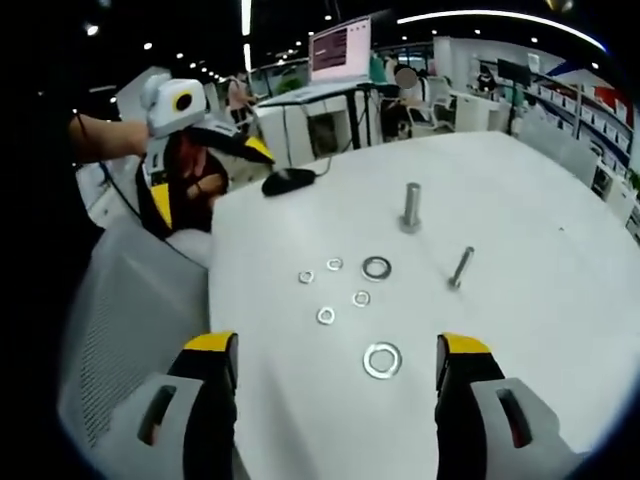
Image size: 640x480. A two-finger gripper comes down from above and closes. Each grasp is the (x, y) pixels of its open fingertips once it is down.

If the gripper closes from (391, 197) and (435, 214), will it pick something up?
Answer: Yes

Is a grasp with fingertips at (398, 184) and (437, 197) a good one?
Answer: No

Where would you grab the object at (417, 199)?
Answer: [[391, 200], [432, 212]]

